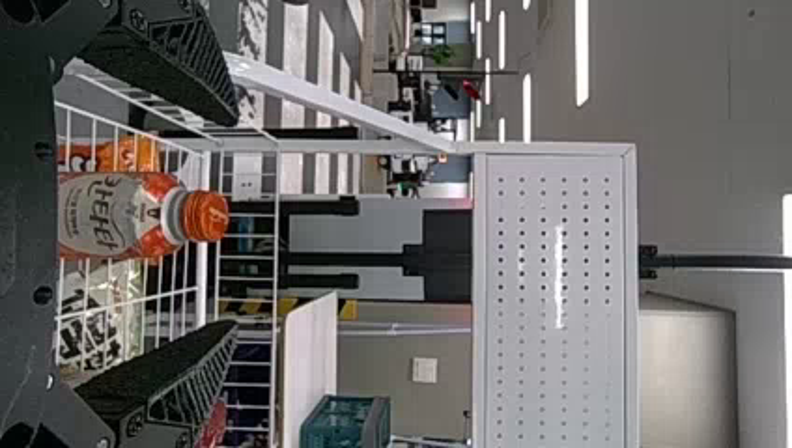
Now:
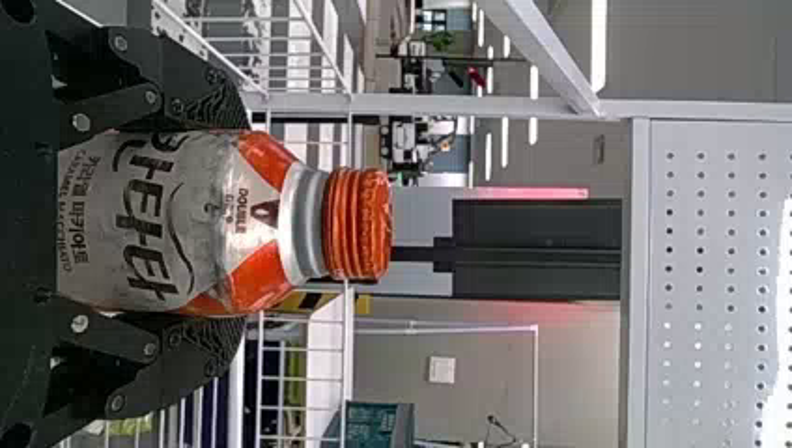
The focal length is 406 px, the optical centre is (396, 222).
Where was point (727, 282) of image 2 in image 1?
[541, 269]
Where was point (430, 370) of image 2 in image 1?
[414, 370]
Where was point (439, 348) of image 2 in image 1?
[422, 349]
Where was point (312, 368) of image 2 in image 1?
[290, 360]
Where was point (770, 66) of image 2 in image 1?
[726, 83]
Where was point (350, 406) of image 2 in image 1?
[331, 399]
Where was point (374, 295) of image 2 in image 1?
[360, 301]
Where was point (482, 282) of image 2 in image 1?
[449, 285]
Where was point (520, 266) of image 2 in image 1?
hidden
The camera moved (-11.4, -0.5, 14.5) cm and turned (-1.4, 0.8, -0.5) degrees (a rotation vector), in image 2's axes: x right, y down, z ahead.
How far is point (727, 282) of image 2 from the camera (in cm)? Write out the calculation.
Same point in image 1: (541, 269)
Lens distortion: small
Without the rotation = (541, 269) rotated by (1.4, -0.8, 0.5) degrees = (534, 260)
Disparity in x = 534 − 727 = -193 px
Pixels from centre = 534 − 396 = 138 px
Depth = (focal length × move right − pixels from centre × move ahead) / disparity = (406 × (-11.4) − 138 × 14.5) / (-193) = (-4628.4 − 2001) / (-193) = -6629.4 / (-193) = 34.3 cm
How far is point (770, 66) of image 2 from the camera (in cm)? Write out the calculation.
Same point in image 1: (726, 83)
Lens distortion: small
Without the rotation = (726, 83) rotated by (1.4, -0.8, 0.5) degrees = (721, 76)
Disparity in x = 721 − 770 = -49 px
Pixels from centre = 721 − 396 = 325 px
Depth = (focal length × move right − pixels from centre × move ahead) / disparity = (406 × (-11.4) − 325 × 14.5) / (-49) = (-4628.4 − 4712.5) / (-49) = -9340.9 / (-49) = 190.6 cm
